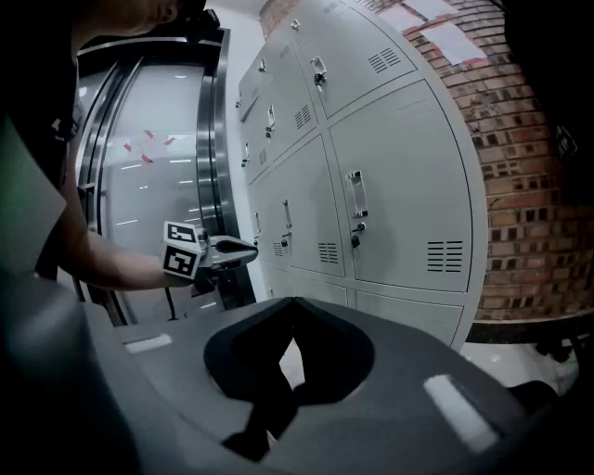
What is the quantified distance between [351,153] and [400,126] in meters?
0.124

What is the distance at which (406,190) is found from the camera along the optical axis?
0.222 m

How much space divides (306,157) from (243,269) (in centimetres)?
68.4

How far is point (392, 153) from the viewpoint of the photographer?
226 mm

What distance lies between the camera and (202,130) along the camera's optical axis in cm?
78.8

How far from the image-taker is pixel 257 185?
2.265ft

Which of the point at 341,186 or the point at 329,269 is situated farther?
the point at 329,269

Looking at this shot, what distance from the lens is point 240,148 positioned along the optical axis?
0.799 meters

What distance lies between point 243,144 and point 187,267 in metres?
0.850

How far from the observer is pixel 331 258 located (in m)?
0.405

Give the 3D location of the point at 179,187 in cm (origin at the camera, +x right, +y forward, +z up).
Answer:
(-77.2, 73.3, 30.8)

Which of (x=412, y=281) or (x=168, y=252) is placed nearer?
(x=168, y=252)

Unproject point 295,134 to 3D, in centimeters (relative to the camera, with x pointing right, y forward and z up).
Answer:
(-0.7, 41.8, 34.4)

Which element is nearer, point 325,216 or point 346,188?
point 346,188

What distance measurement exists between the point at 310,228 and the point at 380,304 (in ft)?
0.982

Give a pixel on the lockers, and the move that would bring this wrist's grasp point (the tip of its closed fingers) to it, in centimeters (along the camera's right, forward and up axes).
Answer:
(390, 195), offset (19.6, 14.4, 13.4)

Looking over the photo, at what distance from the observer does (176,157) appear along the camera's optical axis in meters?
0.714

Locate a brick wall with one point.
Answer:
(524, 166)

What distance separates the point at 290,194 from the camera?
502 millimetres
